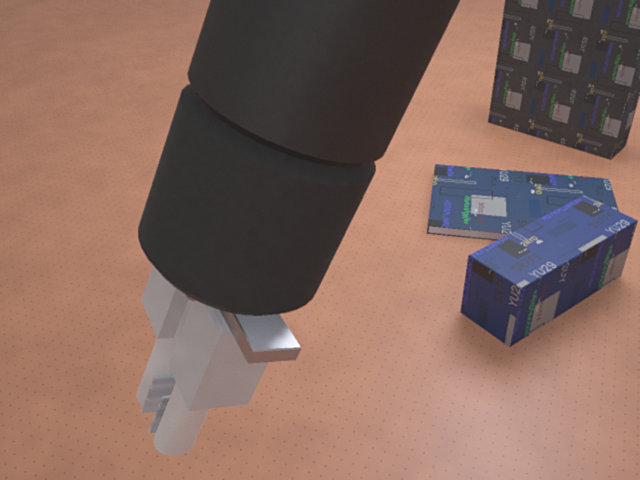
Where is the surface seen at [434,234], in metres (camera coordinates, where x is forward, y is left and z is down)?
(0.806, -0.135, -0.007)

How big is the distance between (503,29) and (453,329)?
19.89 inches

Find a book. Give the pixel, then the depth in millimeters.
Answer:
(503, 199), 847 millimeters

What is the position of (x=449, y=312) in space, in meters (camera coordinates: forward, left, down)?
(0.692, -0.131, 0.074)

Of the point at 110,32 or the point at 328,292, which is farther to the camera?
the point at 110,32

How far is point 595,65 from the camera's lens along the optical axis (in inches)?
35.69

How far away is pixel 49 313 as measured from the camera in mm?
697

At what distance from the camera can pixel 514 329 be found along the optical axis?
2.088 ft

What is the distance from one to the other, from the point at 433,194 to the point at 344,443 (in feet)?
1.290

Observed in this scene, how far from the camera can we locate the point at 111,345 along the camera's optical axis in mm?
657

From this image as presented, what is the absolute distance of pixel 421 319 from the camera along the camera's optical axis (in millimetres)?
684

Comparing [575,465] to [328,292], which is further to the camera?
[328,292]

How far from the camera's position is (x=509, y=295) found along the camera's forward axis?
62.3cm

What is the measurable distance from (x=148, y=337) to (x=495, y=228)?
408mm

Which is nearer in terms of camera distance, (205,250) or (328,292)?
(205,250)

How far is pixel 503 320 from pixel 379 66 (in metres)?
0.504

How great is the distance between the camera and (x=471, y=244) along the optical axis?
0.789 meters

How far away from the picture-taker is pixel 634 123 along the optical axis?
1047 mm
